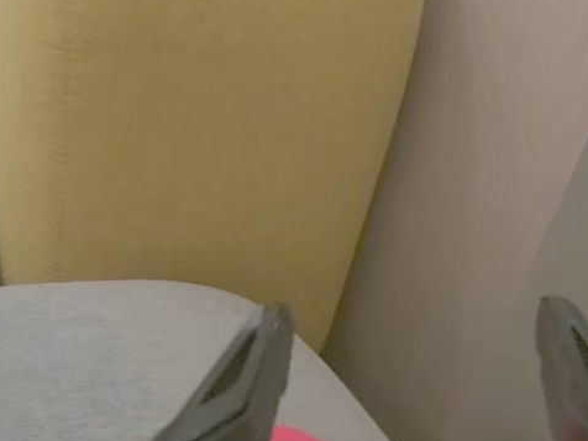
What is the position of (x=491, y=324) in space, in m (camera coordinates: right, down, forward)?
(0.165, 0.087, 0.491)

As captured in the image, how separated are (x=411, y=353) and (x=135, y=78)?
1.134 ft

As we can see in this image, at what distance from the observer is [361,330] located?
0.651 meters

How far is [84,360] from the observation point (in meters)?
0.322

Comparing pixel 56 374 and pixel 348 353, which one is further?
pixel 348 353

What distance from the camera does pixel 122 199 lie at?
0.484 m

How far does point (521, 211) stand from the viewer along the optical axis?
0.459 metres

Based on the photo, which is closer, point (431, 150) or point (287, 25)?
point (287, 25)

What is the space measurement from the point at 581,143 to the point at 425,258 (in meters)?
0.194

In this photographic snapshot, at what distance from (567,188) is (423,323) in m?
0.208

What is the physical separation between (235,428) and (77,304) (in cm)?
30.8

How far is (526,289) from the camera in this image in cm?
46.3

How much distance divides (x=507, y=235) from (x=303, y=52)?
21.2cm

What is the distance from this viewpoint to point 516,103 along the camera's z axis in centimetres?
45.3

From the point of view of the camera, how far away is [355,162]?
0.540m

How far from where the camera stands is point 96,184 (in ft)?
1.575

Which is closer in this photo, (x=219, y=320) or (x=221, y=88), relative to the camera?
(x=219, y=320)

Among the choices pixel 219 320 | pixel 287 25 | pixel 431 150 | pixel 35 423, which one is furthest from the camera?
pixel 431 150

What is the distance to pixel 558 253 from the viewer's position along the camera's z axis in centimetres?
45.6

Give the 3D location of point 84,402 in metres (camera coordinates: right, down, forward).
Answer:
(-0.095, 0.084, 0.295)

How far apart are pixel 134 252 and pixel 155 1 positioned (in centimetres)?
18.7

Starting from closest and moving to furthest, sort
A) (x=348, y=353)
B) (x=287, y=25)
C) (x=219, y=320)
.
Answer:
(x=219, y=320)
(x=287, y=25)
(x=348, y=353)

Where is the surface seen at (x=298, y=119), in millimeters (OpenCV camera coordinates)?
(5, -79, 494)
